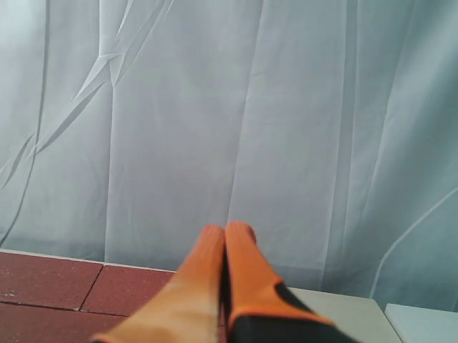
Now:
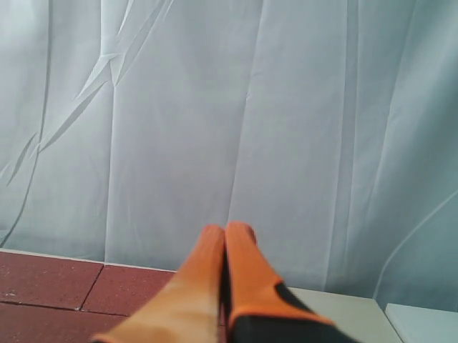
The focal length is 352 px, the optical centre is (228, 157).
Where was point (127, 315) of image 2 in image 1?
[127, 315]
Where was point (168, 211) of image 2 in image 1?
[167, 211]
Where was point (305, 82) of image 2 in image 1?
[303, 81]
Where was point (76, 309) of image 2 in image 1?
[76, 309]
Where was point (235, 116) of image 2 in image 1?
[233, 115]
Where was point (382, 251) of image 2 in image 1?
[381, 248]
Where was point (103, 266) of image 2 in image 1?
[102, 267]
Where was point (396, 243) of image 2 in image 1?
[395, 240]
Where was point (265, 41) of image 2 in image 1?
[263, 40]
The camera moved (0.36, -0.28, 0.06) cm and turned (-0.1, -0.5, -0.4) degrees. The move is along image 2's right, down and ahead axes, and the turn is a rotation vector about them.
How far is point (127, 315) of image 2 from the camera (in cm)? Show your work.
Match in image 1: (127, 315)
Lens distortion: small
With the camera's turn undone = (127, 315) rotated by (0.1, 0.5, 0.4) degrees = (129, 313)
Disparity in x = 129 - 127 = 2 px, too small to triangulate
Depth by eye ≈ 50.8 cm
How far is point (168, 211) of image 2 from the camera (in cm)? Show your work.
Match in image 1: (167, 211)
Lens distortion: small
With the camera's turn undone = (167, 211) rotated by (0.1, 0.5, 0.4) degrees = (170, 210)
Disparity in x = 170 - 168 = 2 px, too small to triangulate
Depth by eye ≈ 71.6 cm
